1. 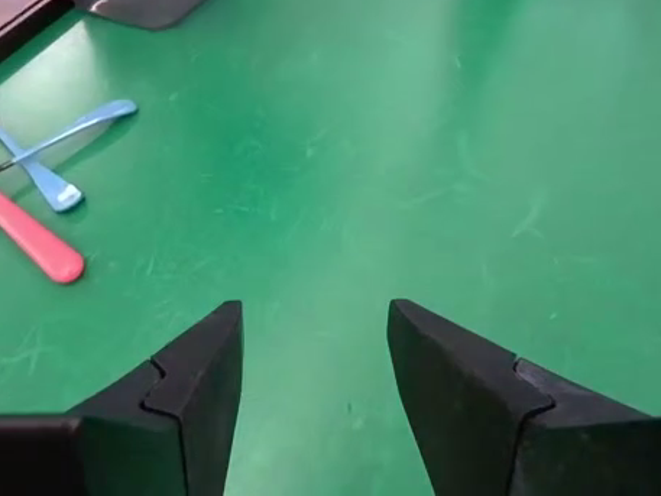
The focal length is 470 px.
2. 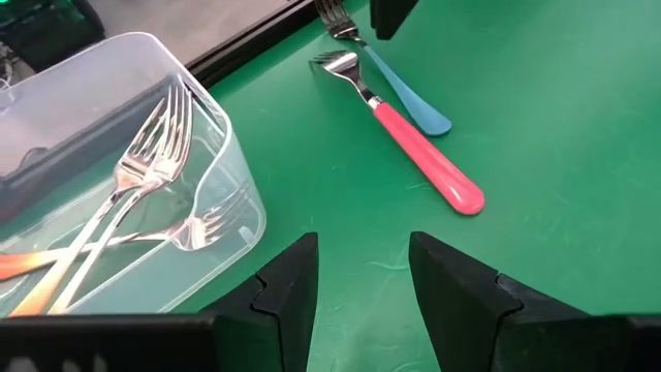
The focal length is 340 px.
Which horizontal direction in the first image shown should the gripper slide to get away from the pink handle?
right
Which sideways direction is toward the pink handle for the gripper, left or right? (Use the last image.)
right
